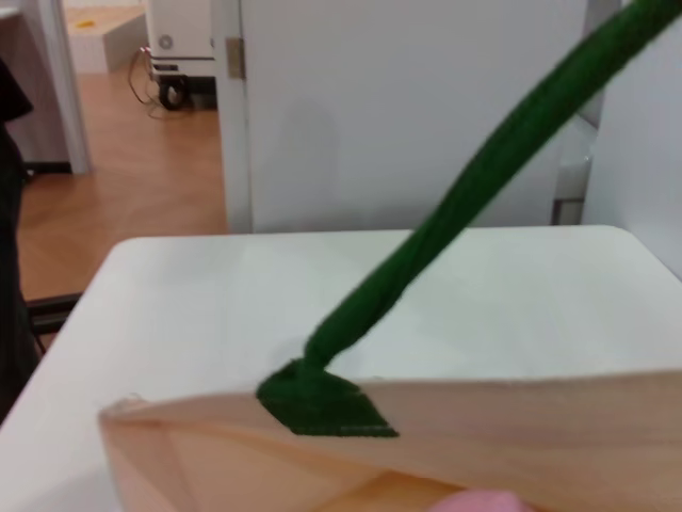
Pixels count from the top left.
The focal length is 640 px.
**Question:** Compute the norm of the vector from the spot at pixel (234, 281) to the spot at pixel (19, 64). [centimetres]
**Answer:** 244.1cm

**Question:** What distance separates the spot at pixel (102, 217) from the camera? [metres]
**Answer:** 2.357m

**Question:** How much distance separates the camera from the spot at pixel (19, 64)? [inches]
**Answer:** 102.8in

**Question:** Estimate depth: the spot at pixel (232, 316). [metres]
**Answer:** 0.585m

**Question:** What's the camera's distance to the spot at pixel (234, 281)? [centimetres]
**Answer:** 64.2cm

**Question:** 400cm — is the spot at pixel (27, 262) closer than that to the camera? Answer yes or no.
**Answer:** yes

